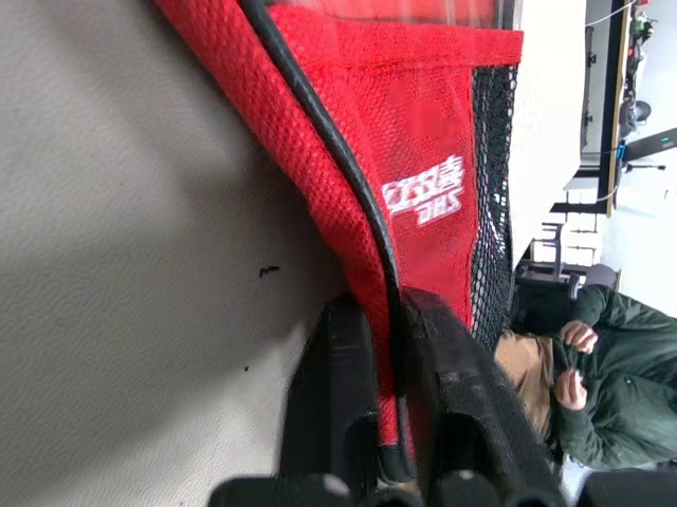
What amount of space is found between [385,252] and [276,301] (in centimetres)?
3.9

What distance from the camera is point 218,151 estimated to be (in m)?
0.086

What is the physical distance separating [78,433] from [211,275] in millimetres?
38

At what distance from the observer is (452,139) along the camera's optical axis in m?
0.135

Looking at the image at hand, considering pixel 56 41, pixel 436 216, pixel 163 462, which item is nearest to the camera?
pixel 56 41

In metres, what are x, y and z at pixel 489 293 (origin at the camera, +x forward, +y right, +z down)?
(0.207, 0.075, 0.018)

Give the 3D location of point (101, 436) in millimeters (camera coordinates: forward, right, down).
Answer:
(79, -45, 35)

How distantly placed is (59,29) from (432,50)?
0.092 metres

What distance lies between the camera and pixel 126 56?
0.069m

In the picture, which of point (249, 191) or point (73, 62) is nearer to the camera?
point (73, 62)

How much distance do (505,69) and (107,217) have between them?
16.5 centimetres

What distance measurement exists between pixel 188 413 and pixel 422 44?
11.2 cm

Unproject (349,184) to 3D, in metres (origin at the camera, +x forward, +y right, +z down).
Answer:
(0.074, 0.002, -0.013)

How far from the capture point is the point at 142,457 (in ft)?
0.289

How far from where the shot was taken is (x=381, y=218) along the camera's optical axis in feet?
0.257

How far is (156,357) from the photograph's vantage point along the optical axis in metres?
0.085

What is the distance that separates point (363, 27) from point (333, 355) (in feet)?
0.235

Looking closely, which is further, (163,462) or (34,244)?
(163,462)

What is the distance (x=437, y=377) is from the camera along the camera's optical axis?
2.56 inches

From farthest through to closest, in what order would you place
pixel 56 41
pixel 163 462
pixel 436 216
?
1. pixel 436 216
2. pixel 163 462
3. pixel 56 41

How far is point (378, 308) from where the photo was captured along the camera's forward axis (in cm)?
8.6

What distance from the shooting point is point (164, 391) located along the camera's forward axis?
0.088 metres
